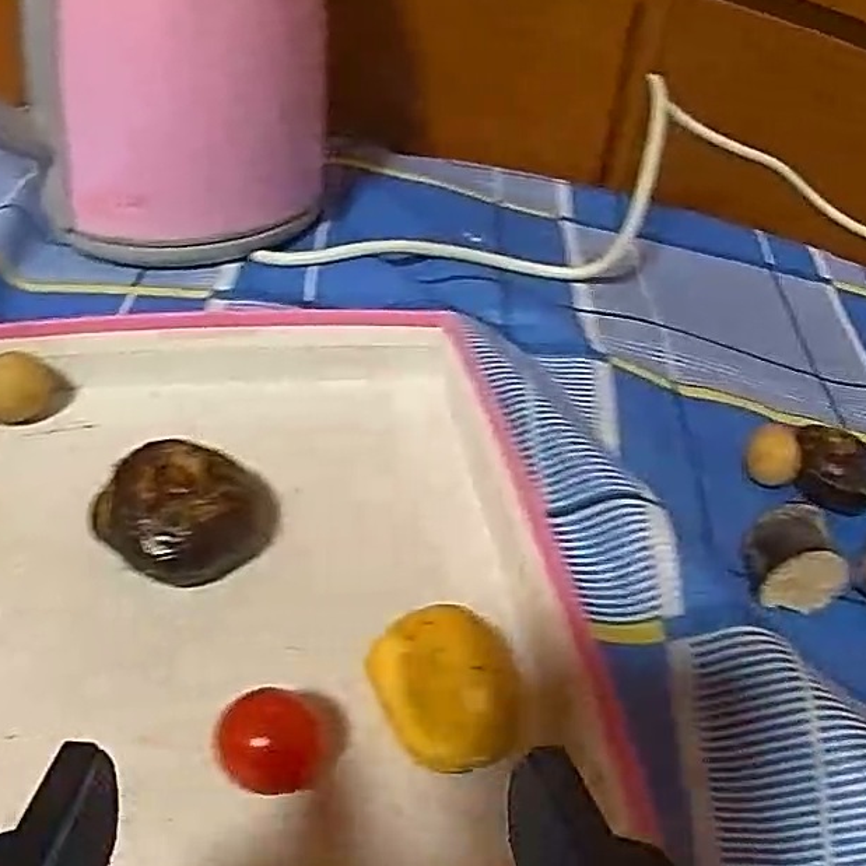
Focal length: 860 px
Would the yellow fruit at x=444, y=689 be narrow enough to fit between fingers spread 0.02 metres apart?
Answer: Nope.
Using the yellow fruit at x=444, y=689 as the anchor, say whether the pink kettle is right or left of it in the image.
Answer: Left.
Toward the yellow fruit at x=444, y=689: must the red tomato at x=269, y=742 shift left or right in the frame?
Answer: Right.
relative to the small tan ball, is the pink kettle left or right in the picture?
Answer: Right.
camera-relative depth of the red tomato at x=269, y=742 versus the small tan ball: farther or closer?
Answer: Closer.
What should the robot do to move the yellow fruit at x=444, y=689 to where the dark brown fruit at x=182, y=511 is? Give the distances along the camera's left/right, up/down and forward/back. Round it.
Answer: Left: 0.07 metres / up: 0.04 metres / forward: 0.04 metres.
